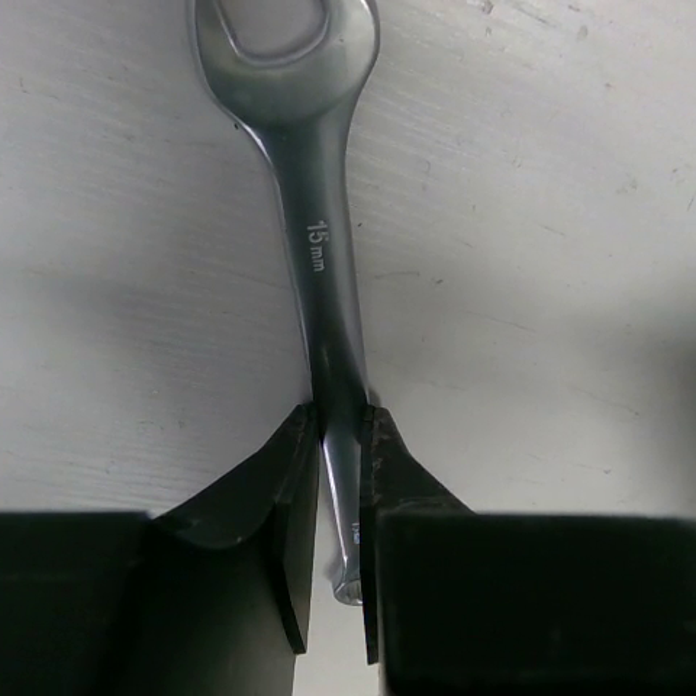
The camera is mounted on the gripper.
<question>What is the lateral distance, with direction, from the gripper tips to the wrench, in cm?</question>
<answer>Left: 0.7 centimetres</answer>
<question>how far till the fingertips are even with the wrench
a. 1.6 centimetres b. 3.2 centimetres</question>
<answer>a</answer>
